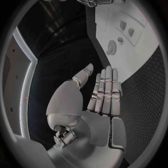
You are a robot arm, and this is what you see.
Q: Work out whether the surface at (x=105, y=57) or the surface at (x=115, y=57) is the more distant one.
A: The surface at (x=105, y=57)
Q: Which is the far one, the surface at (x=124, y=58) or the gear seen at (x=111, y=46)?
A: The gear seen at (x=111, y=46)
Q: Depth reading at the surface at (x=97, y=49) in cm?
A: Roughly 43.7 centimeters
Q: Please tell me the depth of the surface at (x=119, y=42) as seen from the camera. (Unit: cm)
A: Roughly 13.9 centimeters
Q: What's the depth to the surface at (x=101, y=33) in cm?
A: Roughly 25.4 centimeters
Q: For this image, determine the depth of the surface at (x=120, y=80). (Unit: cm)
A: Roughly 19.7 centimeters
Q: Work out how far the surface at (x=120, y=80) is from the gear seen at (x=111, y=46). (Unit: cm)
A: Roughly 14.1 centimeters
